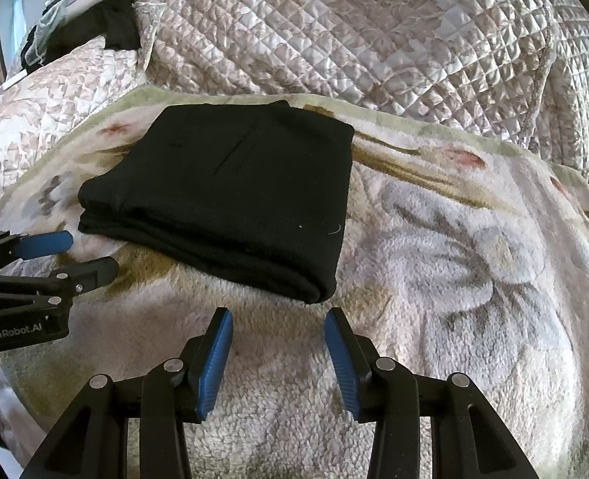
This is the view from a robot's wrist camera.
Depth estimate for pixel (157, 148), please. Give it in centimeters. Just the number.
19

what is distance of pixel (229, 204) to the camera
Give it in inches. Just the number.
6

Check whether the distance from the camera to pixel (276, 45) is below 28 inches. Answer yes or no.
Yes

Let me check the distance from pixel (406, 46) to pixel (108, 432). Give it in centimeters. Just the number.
50

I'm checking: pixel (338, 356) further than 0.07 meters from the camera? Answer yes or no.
Yes

